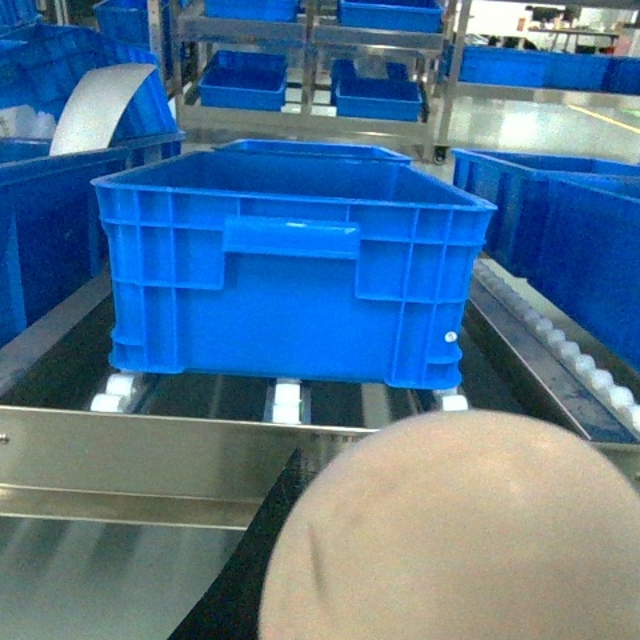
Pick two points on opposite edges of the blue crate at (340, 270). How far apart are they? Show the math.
Real span ≈ 29.1 cm
Edges: (110, 257), (470, 278)
Span in the image = sqrt((470 - 110)^2 + (278 - 257)^2) = 361 px
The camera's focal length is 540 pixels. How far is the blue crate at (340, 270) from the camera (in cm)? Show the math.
Depth = focal length * real span / span in the image = 540 * 29.1 / 361 = 43.5 cm
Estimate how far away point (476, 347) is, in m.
0.62
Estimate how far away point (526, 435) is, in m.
0.09
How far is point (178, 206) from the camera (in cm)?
40.5
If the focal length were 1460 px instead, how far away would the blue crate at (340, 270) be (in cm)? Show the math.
Depth = focal length * real span / span in the image = 1460 * 29.1 / 361 = 117.7 cm
